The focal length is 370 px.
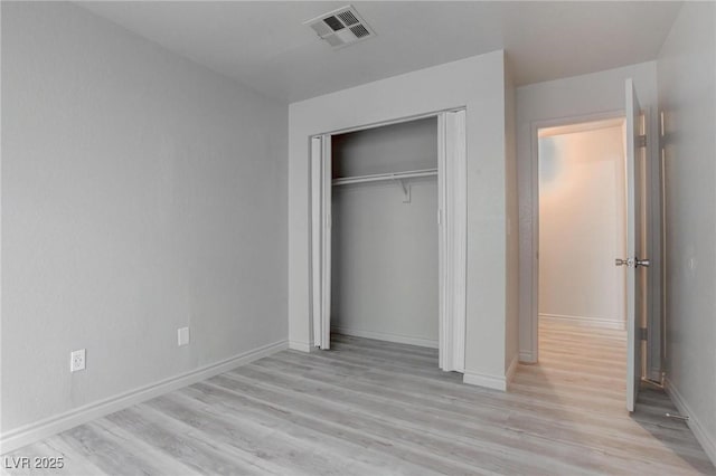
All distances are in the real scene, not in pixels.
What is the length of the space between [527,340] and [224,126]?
3213 mm

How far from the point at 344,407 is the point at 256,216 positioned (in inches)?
72.3

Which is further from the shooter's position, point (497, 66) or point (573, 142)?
point (573, 142)

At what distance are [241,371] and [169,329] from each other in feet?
2.35

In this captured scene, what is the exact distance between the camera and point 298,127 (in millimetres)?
3732

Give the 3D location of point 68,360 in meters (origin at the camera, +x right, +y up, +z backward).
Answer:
(-1.66, -0.70, -2.14)

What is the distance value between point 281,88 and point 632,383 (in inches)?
136

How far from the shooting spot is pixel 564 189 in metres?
4.87

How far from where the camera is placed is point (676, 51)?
7.81 ft

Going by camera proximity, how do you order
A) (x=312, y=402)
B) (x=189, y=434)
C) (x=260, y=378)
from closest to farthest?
(x=189, y=434) < (x=312, y=402) < (x=260, y=378)

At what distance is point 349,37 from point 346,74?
597mm

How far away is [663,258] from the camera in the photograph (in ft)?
9.00

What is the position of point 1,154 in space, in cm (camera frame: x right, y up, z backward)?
(-179, 42, -188)

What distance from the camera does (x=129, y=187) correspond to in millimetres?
2436

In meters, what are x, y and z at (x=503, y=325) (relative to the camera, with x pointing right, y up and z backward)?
(1.06, -0.64, -2.70)

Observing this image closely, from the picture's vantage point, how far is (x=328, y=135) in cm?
362

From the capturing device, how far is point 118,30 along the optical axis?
2.40m

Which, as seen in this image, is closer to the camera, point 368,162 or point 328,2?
point 328,2

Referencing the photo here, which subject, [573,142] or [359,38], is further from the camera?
[573,142]

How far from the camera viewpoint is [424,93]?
3.03m

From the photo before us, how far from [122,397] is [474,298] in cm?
250

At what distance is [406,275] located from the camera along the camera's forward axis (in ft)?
12.9

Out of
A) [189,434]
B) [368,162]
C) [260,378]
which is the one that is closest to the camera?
[189,434]
